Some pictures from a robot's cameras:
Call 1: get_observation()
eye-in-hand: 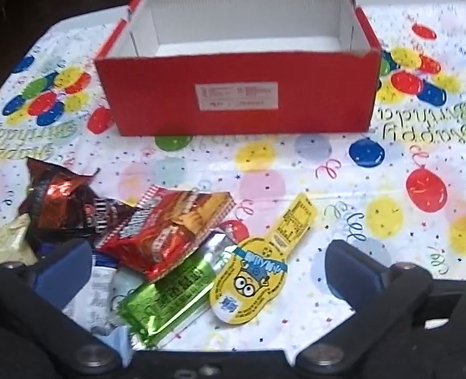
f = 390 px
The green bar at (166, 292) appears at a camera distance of 11.5 in.
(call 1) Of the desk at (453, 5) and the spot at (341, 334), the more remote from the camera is the desk at (453, 5).
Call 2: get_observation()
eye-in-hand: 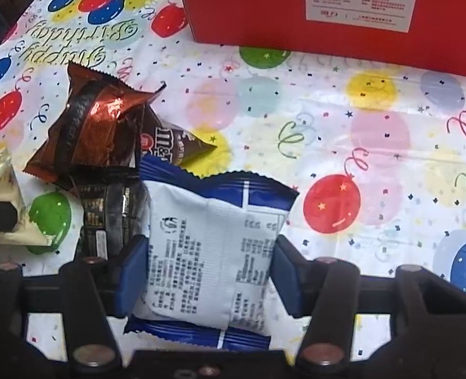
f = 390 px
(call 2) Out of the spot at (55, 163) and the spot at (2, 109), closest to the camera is the spot at (55, 163).
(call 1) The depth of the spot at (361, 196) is 13.9 in.
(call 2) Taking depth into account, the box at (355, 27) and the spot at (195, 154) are 6.1 in apart.
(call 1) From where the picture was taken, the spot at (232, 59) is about 13.3 in away.
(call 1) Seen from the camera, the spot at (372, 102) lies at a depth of 14.5 in.
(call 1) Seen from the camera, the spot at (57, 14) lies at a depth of 95.5 in.
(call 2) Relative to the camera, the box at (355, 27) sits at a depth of 10.4 in.
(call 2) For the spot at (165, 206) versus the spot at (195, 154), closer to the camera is the spot at (165, 206).
